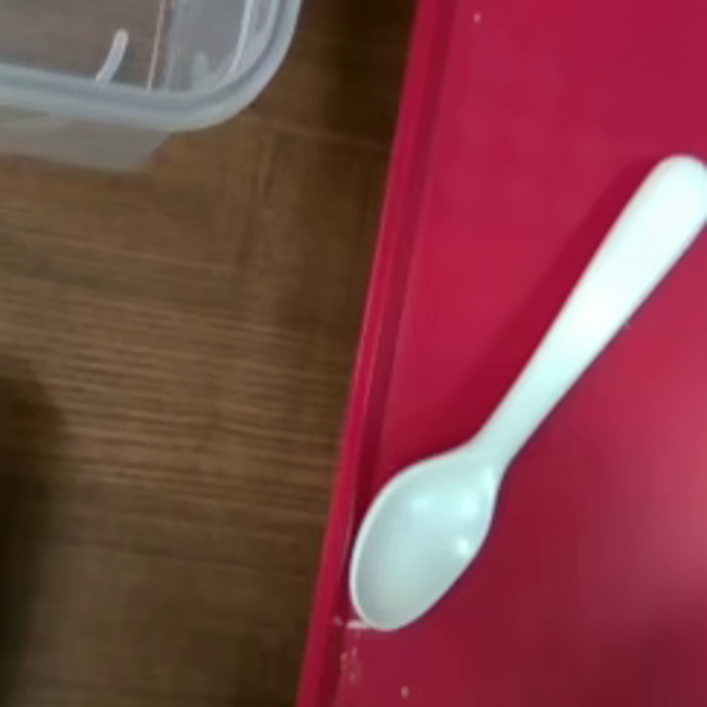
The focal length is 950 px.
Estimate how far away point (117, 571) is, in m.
0.256
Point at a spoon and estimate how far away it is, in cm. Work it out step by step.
Pixel: (434, 507)
Endpoints: (359, 614), (700, 161)
Span in pixels = sqrt((700 - 359)^2 + (614 - 161)^2) = 567 px
Physical span: about 16.0 cm
Distance = focal length * physical span / span in pixels = 950 * 16.0 / 567 = 26.8 cm
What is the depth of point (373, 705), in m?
0.270
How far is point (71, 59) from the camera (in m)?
0.239
